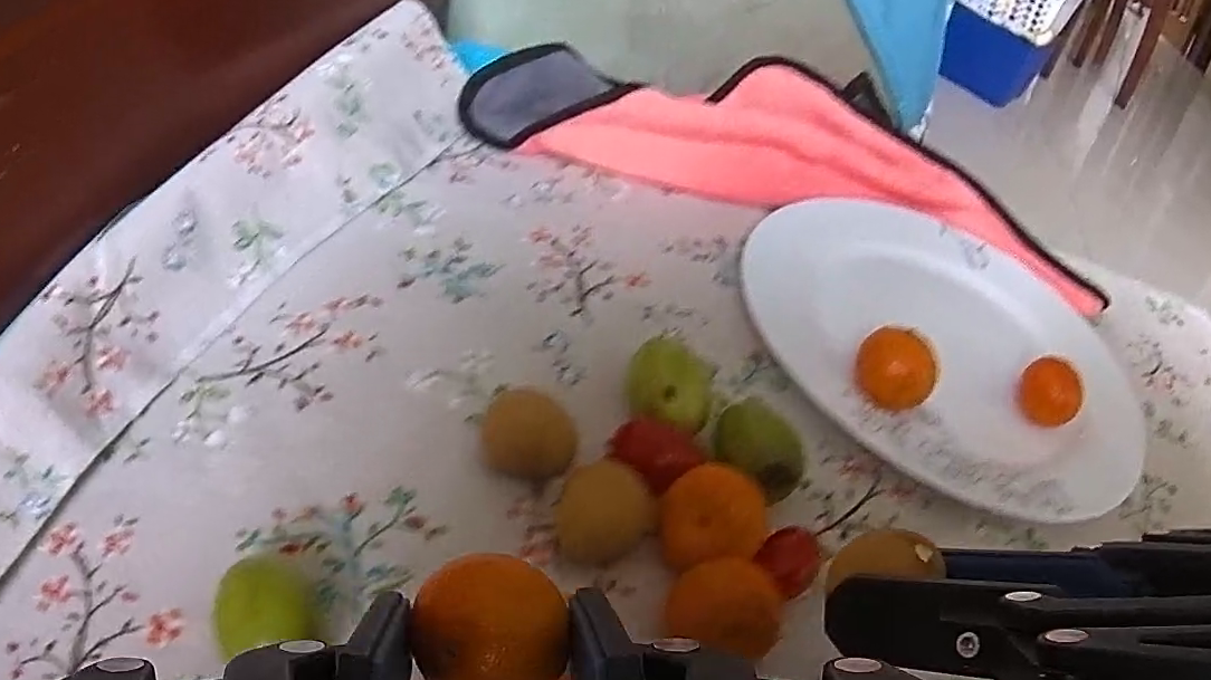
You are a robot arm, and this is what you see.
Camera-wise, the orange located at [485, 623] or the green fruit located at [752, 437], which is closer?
the orange
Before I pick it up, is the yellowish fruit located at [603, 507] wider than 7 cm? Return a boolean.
false
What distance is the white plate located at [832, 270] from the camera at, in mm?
361 mm
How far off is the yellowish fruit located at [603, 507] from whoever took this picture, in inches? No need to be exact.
9 in
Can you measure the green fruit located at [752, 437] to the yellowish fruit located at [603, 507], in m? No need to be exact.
0.06 m
